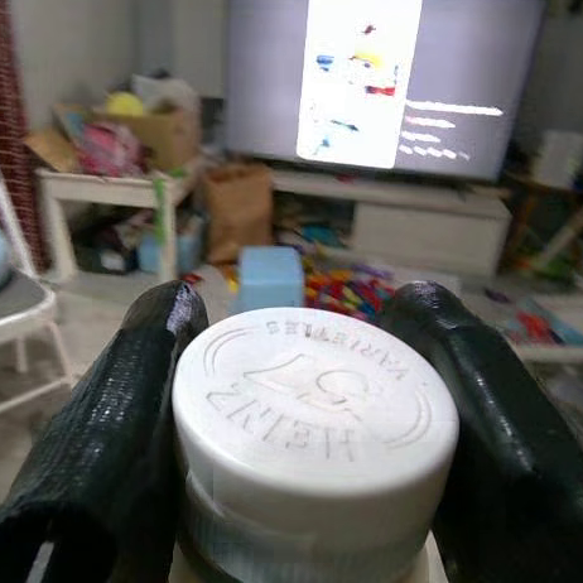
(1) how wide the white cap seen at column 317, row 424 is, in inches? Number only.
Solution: 1.3
